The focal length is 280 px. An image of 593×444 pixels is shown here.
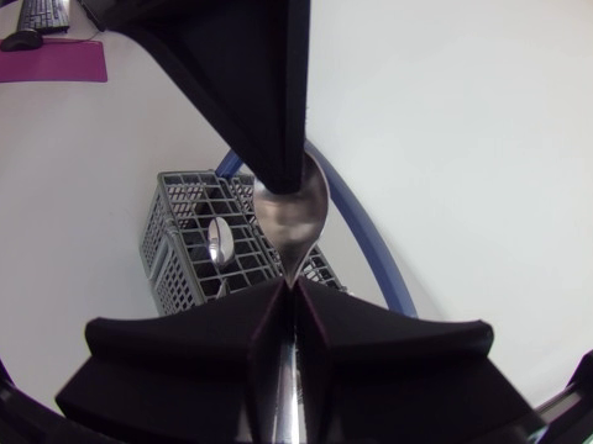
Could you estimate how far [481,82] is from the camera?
49.1 cm

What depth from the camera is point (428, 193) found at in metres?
0.634

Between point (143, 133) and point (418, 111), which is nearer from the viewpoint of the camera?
point (143, 133)

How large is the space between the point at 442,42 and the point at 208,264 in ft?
2.349

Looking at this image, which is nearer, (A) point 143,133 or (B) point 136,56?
(A) point 143,133

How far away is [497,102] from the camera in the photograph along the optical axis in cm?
47.9

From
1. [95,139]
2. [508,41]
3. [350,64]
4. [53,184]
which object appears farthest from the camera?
[350,64]

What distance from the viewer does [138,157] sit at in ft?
1.243

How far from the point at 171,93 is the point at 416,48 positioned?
0.612 m

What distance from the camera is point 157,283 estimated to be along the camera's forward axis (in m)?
0.244

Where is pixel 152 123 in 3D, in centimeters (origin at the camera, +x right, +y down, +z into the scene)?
(-26.2, -17.6, 44.1)

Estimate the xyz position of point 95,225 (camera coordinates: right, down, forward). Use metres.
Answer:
(-0.238, 0.007, 0.273)

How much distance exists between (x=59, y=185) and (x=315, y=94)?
719 mm

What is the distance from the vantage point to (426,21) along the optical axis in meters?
0.528

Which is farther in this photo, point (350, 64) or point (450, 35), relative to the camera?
point (350, 64)

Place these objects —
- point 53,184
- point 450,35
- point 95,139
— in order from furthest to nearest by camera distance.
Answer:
point 450,35 → point 95,139 → point 53,184

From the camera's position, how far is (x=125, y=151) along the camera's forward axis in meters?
0.367

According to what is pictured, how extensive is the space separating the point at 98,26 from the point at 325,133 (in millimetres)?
777

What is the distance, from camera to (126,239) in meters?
0.291

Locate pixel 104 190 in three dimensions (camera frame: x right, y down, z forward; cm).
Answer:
(-25.3, -3.8, 30.6)

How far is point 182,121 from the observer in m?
0.501

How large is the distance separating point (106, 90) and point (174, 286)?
1.499 ft

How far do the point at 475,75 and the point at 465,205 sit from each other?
0.315 meters
